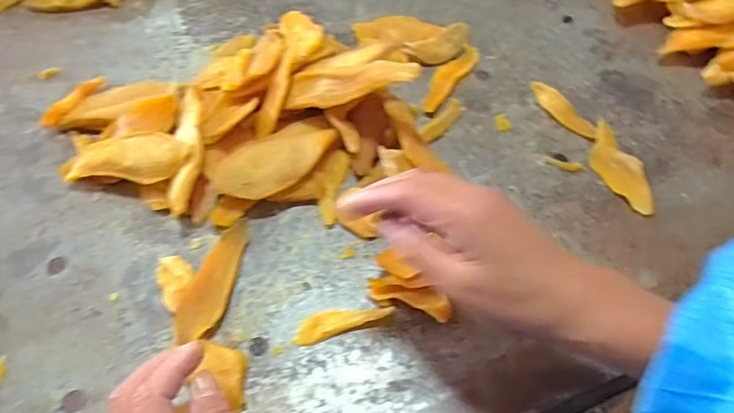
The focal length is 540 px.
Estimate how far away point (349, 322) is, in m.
0.386
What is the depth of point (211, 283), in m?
0.405
